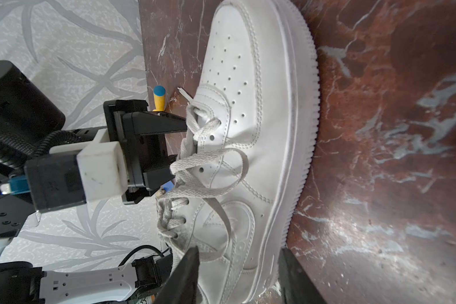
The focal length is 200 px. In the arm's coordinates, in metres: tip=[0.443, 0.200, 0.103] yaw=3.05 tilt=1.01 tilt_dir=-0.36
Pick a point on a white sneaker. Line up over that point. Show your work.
White sneaker: at (240, 169)
Where the gripper would land: (338, 200)
Gap right in the picture ~ -0.047 m
Gap up in the picture ~ 0.020 m
Picture right, in the arm's axes = (cos(yaw), sin(yaw)) = (cos(3.05), sin(3.05)) = (-0.996, 0.091)
Picture up, in the arm's axes = (-sin(yaw), cos(yaw)) = (-0.091, -0.996)
Move = gap right * picture right + gap up * picture up = -0.047 * (-0.996, 0.091) + 0.020 * (-0.091, -0.996) = (0.045, -0.024) m
Goal = tip + move = (0.443, 0.200) + (0.045, -0.024) = (0.488, 0.176) m
Length of the move = sqrt(0.045**2 + (-0.024)**2) = 0.051 m
Lined up before moving (within 0.02 m)? 0.051 >= 0.02, so no
